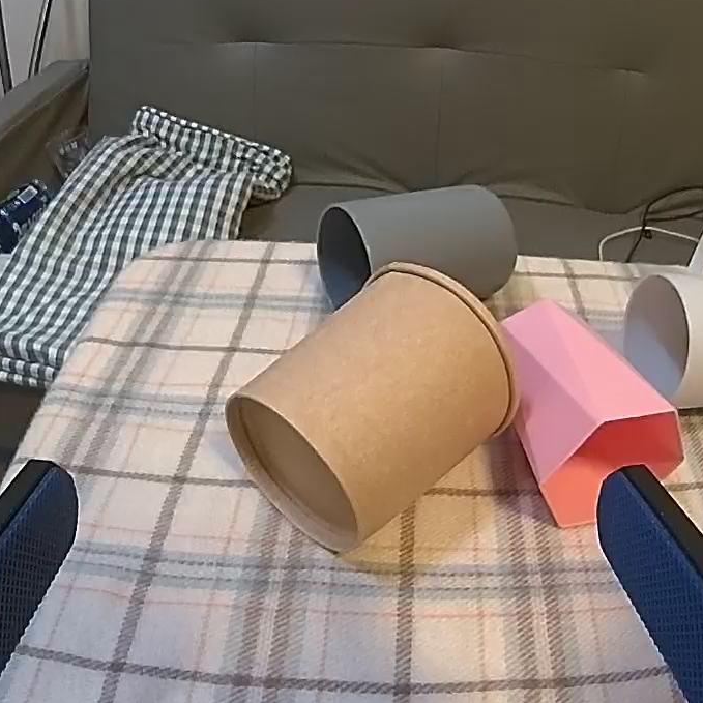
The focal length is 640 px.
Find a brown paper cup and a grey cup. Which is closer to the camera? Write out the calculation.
Brown paper cup: pixel (401, 384), depth ~ 22.1 cm
Grey cup: pixel (459, 230), depth ~ 34.5 cm
Comparison: 22.1 < 34.5
Closer: brown paper cup
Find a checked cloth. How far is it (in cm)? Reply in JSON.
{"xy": [177, 179], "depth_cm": 87.1}
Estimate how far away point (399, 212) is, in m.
0.34
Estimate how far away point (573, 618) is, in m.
0.21
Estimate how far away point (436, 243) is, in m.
0.34
